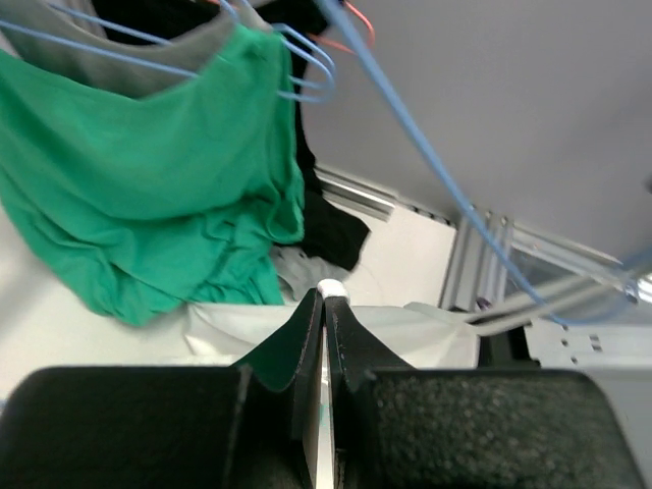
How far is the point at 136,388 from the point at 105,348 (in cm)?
52.7

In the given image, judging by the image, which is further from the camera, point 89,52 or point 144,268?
point 144,268

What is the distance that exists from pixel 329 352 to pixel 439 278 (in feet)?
1.817

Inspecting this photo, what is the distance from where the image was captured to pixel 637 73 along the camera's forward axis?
44.3 cm

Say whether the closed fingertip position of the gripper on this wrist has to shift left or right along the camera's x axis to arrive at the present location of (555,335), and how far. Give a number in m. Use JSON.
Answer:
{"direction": "right", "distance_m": 0.234}

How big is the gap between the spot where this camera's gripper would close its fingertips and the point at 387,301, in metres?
0.440

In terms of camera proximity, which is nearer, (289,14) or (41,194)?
(289,14)

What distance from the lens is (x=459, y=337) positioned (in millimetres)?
433

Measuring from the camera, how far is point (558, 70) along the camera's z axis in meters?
0.464

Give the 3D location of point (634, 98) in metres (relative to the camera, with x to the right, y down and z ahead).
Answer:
(0.358, -0.179, 0.463)

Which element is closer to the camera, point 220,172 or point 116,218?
point 220,172

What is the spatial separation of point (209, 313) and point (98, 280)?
146mm

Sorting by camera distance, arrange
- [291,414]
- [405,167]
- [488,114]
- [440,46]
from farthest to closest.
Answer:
1. [405,167]
2. [488,114]
3. [440,46]
4. [291,414]

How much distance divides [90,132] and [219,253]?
187mm

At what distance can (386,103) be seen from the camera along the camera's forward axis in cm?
55.6

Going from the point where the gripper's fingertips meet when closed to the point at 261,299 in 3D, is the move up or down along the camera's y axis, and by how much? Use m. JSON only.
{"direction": "down", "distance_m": 0.045}

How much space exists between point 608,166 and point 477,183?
0.574 feet

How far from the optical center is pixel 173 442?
0.099 feet

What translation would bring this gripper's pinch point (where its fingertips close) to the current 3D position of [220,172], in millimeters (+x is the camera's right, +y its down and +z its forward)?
(-103, -93, 237)

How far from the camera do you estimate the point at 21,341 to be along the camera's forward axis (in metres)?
0.470

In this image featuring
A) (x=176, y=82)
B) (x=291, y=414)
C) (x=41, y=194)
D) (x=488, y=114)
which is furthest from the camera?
(x=488, y=114)

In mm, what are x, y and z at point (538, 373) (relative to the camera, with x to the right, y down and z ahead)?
(18, 10, 34)

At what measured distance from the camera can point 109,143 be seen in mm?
372

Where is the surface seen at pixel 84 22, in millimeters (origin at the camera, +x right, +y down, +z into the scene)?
(-204, -190, 329)

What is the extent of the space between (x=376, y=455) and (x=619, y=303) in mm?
762

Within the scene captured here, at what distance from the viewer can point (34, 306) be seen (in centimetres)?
49.3

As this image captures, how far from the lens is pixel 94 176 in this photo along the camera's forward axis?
0.419 m
